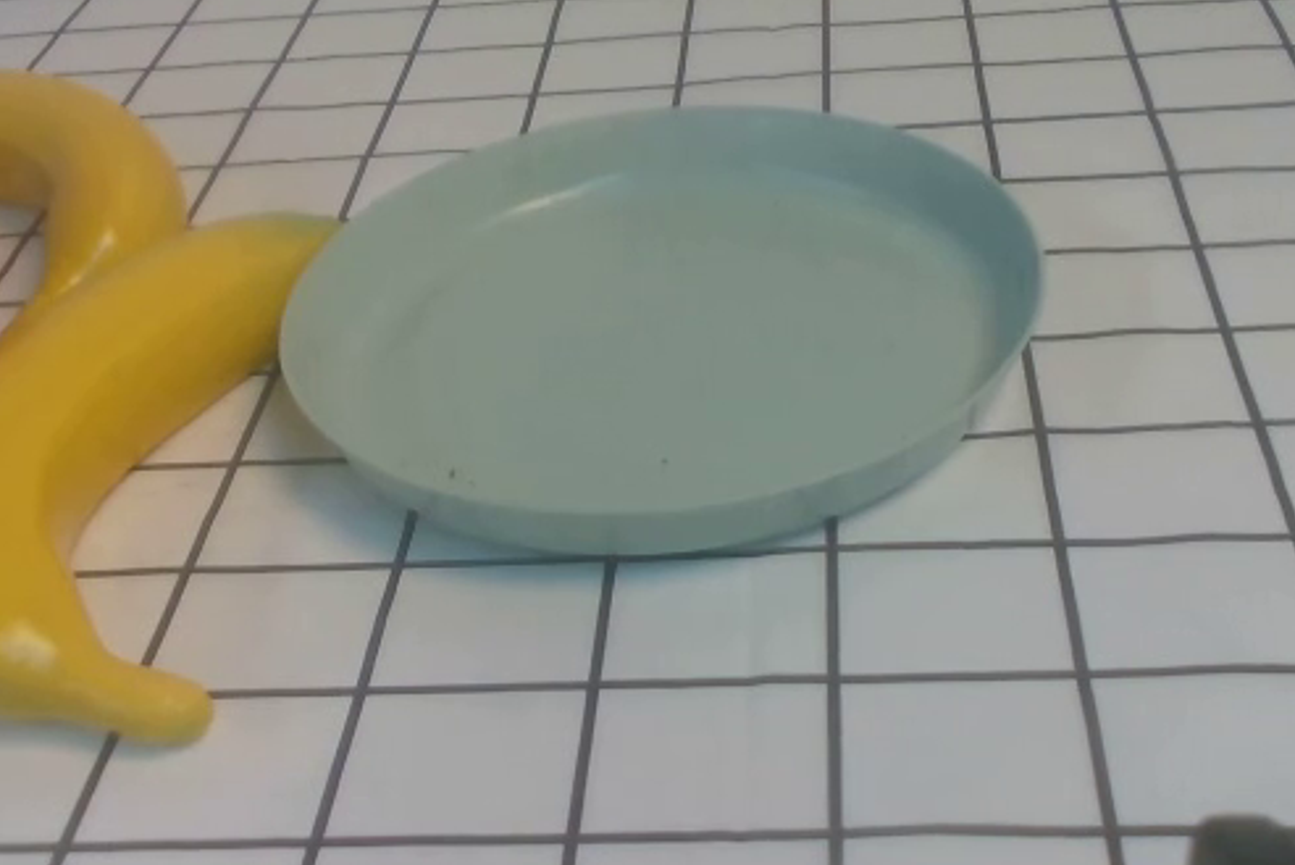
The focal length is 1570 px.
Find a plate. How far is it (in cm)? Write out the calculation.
Location: (658, 332)
Opposite edges: (282, 332), (1028, 332)
Apparent span = 1028 − 282 = 746 px
True span ≈ 17.9 cm
Depth = focal length × true span / apparent span = 1570 × 17.9 / 746 = 37.7 cm
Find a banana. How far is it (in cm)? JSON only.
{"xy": [14, 453], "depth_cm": 33.2}
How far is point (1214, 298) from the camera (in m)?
0.406
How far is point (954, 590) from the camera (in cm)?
33.3
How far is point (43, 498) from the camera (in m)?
0.335
